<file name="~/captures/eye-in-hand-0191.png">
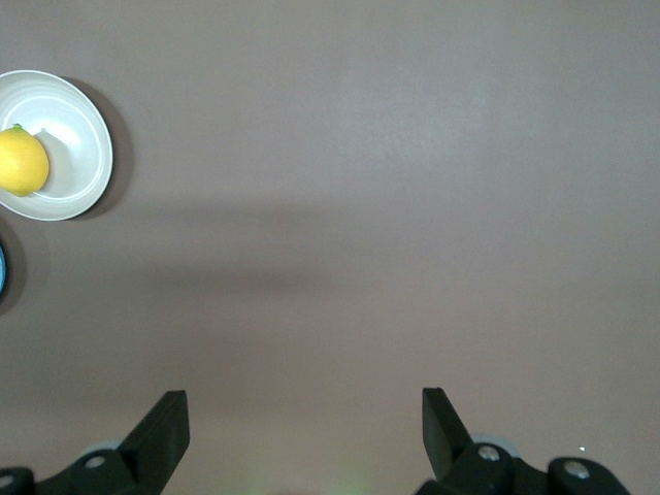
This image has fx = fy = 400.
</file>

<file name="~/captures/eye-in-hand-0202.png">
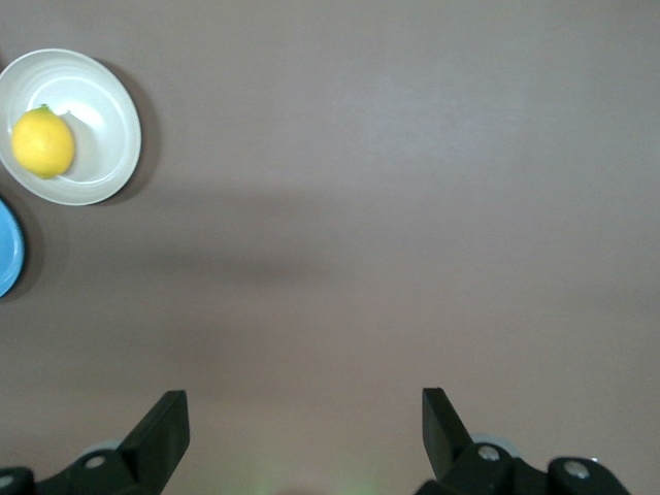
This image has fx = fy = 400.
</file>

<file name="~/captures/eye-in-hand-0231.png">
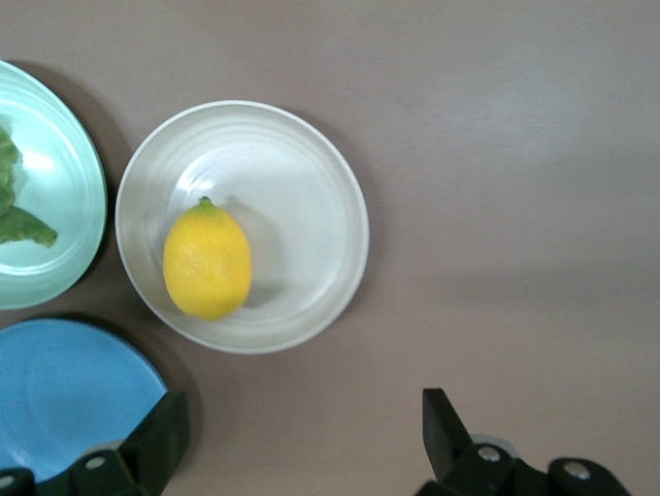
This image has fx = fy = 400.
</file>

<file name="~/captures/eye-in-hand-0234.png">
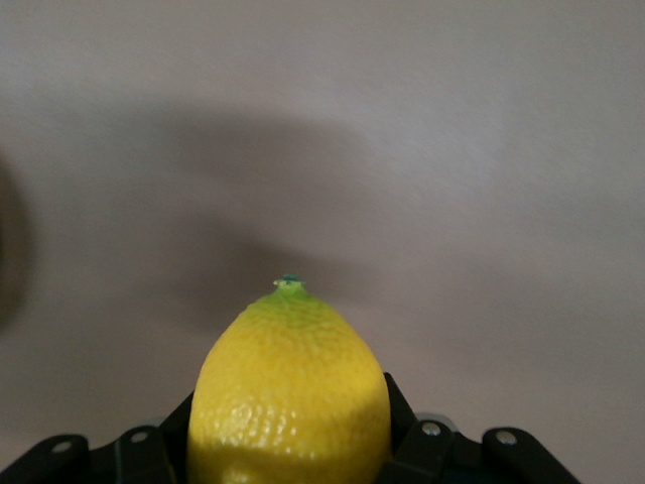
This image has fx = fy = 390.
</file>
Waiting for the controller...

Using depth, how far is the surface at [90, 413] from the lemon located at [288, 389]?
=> 0.275m
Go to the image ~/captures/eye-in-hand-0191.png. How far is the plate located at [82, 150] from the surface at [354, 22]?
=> 0.410m
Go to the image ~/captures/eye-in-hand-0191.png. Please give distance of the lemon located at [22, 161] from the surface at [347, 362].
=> 0.517m
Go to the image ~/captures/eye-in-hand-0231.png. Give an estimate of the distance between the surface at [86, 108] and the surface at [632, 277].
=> 0.460m
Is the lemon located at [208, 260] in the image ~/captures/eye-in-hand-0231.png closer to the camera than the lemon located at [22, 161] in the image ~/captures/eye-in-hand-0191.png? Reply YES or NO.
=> YES
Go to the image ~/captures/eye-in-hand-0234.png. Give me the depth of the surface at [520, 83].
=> 0.235m
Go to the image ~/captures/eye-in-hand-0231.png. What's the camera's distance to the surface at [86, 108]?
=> 0.318m
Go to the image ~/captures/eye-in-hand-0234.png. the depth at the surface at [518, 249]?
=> 0.260m
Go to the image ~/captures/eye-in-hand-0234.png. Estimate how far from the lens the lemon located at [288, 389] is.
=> 0.103m
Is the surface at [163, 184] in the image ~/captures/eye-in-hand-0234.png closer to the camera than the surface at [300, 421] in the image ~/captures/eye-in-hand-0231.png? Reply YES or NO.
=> YES
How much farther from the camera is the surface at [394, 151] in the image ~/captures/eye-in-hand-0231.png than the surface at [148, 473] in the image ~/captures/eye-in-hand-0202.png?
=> 0.192m
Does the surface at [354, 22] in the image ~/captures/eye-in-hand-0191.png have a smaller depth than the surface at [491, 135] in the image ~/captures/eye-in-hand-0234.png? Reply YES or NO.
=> NO
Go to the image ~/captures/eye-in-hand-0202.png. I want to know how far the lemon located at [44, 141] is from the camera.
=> 0.487m
